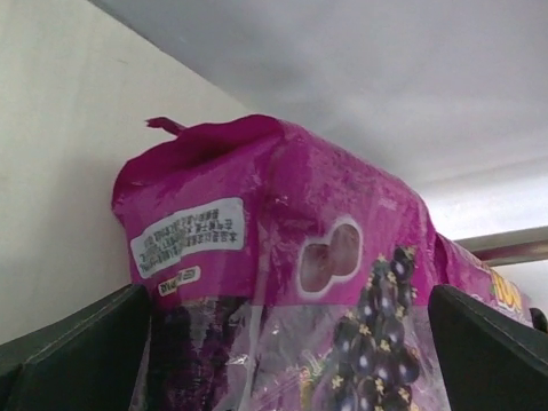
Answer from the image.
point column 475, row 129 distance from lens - 32 cm
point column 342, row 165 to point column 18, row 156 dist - 9 cm
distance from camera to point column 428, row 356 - 17 cm
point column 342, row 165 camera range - 15 cm
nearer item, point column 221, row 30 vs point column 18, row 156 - point column 18, row 156
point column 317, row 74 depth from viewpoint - 29 cm
